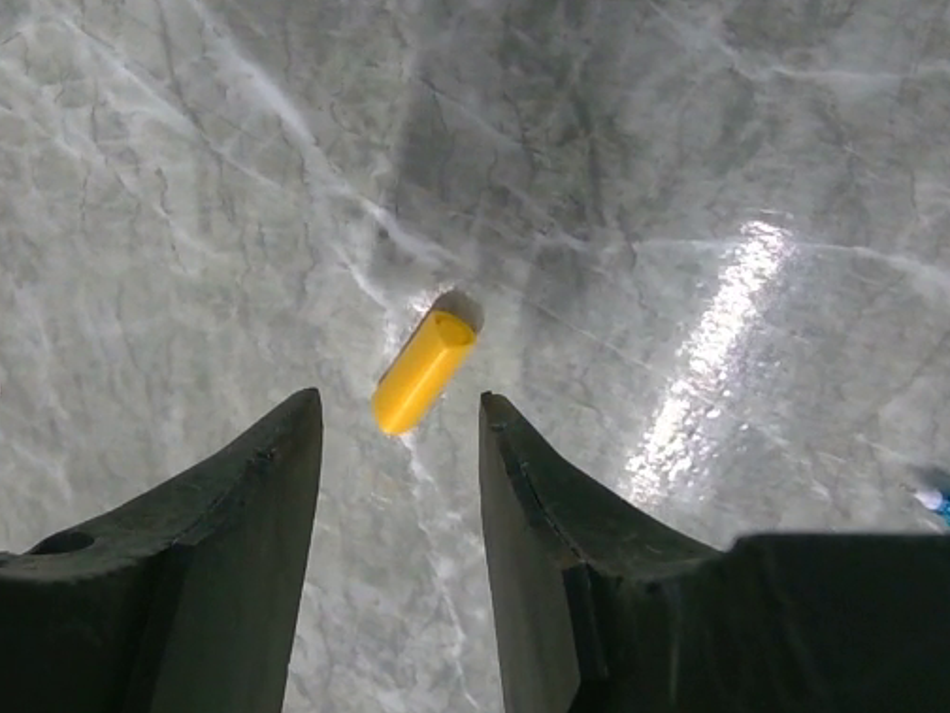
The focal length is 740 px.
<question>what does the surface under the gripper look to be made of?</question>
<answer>It looks like grey marble or a marble-patterned laminate with white veins.</answer>
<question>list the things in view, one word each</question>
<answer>cylinder, gripper, surface</answer>
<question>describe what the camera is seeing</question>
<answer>Two dark gripper fingers are open around a small yellow cylindrical piece lying on a shiny grey marbled surface, with a bit of something blue at the right edge.</answer>
